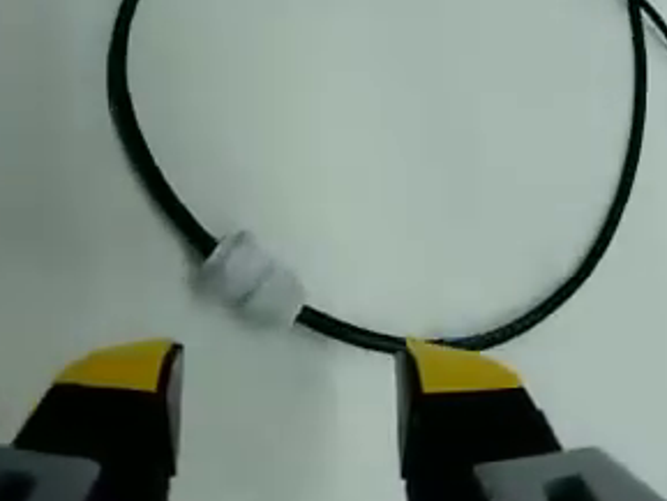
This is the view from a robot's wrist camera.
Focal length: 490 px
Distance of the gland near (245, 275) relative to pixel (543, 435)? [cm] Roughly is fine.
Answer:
10cm
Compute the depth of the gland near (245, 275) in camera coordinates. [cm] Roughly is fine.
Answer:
15cm
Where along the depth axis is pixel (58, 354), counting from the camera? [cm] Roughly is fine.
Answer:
14cm
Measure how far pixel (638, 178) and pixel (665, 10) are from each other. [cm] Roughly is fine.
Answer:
14cm
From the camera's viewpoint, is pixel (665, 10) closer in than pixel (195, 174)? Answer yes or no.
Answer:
no
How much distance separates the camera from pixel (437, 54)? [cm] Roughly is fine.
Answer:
19cm
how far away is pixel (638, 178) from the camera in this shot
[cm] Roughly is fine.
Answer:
21cm
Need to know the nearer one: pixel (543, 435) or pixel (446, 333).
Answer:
pixel (543, 435)
